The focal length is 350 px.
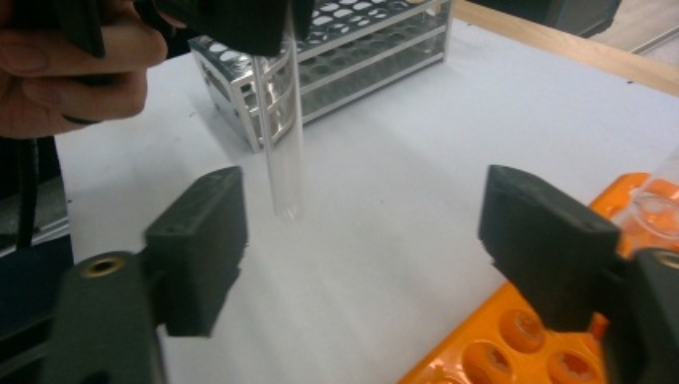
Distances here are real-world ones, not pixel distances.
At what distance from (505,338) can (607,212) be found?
0.095 m

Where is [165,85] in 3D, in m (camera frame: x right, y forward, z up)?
(-0.206, 0.412, 0.126)

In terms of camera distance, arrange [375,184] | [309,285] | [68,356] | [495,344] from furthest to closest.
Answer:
[375,184], [309,285], [495,344], [68,356]

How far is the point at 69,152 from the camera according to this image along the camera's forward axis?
1.126ft

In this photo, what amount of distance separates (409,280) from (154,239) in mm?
177

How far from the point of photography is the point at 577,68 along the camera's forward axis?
36.2 cm

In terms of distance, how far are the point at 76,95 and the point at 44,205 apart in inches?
52.24

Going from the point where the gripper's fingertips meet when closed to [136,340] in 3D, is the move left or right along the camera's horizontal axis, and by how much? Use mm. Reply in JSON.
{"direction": "left", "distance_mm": 38}

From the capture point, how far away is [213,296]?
79mm

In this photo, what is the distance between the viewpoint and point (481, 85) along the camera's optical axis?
13.99 inches

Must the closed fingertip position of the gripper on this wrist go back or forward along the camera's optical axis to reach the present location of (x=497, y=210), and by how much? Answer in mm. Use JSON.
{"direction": "back", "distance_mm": 21}

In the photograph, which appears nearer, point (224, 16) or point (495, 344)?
point (224, 16)

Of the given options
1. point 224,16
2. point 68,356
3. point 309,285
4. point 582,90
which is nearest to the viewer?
point 68,356

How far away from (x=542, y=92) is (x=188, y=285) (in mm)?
373

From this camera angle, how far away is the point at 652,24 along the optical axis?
1840 millimetres

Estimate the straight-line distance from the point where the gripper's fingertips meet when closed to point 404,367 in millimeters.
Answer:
116

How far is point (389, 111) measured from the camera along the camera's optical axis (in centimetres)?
34.0

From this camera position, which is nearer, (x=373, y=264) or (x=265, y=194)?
(x=373, y=264)

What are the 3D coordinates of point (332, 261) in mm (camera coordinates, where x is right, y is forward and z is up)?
(-4, 233, -47)

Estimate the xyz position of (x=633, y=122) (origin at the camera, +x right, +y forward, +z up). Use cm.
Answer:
(25.3, 29.7, 6.0)

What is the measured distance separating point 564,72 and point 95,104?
408 millimetres

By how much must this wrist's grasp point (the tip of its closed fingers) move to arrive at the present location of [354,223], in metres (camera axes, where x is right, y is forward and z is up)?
(0.003, 0.140, -0.016)

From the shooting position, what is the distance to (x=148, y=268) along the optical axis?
6.9 centimetres

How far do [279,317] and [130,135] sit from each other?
10.34 inches

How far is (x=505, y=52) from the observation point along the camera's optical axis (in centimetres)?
39.7

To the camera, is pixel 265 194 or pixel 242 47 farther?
pixel 265 194

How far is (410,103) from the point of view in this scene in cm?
34.5
